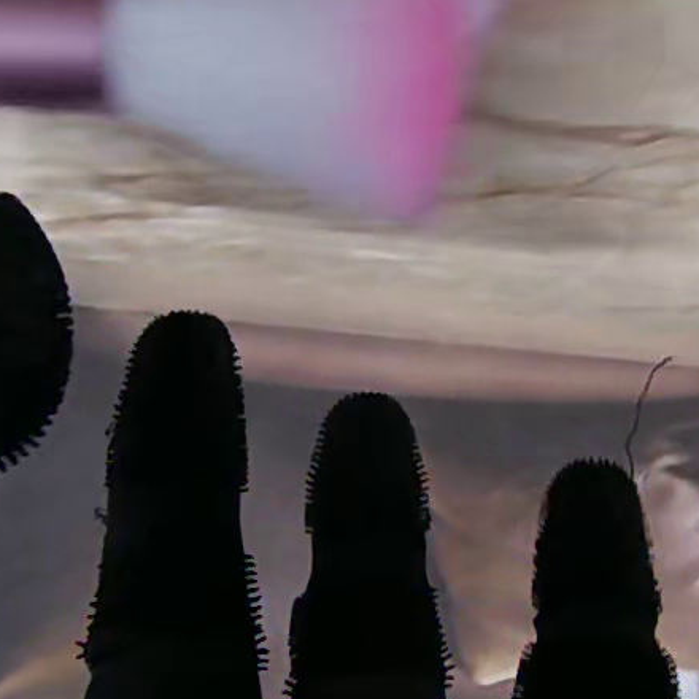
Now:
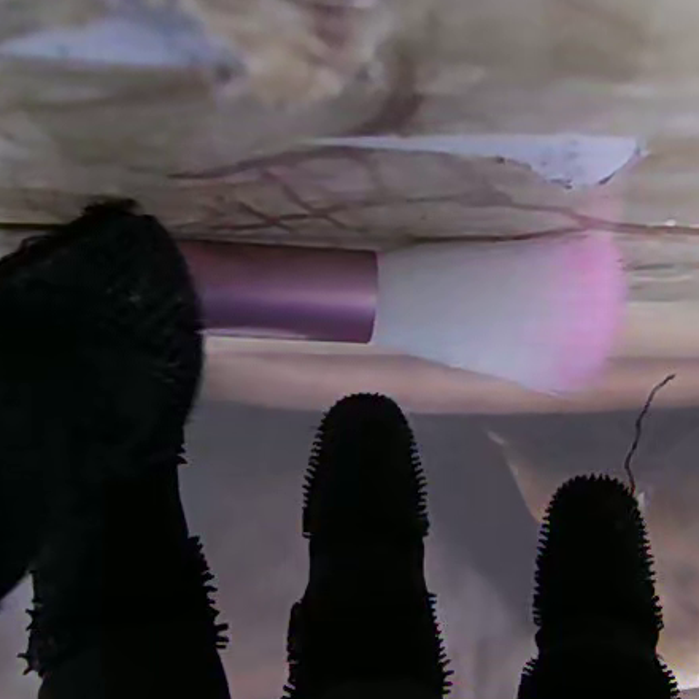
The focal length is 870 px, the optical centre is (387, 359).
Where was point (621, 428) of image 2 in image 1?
[510, 417]
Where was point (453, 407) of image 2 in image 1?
[349, 383]
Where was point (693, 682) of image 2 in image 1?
hidden
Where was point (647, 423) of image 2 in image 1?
[534, 414]
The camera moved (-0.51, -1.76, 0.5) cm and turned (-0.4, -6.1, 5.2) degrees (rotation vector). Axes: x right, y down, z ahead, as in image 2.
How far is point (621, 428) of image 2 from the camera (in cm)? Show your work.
Match in image 1: (510, 417)
Lens distortion: small
With the camera's turn undone = (510, 417) rotated by (0.4, 6.1, -5.2) degrees = (611, 396)
Parallax in y = 396 - 428 = -32 px
Pixels from centre = 396 - 359 = 37 px
Depth = (focal length × move down - pixels from centre × move ahead) / parallax = (870 × (-1.76) - 37 × 0.5) / (-32) = (-1531.2 - 18.5) / (-32) = -1549.7 / (-32) = 48.4 cm
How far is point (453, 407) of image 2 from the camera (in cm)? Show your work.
Match in image 1: (349, 383)
Lens distortion: small
With the camera's turn undone = (349, 383) rotated by (0.4, 6.1, -5.2) degrees = (444, 376)
Parallax in y = 376 - 407 = -31 px
Pixels from centre = 376 - 359 = 17 px
Depth = (focal length × move down - pixels from centre × move ahead) / parallax = (870 × (-1.76) - 17 × 0.5) / (-31) = (-1531.2 - 8.5) / (-31) = -1539.7 / (-31) = 49.7 cm
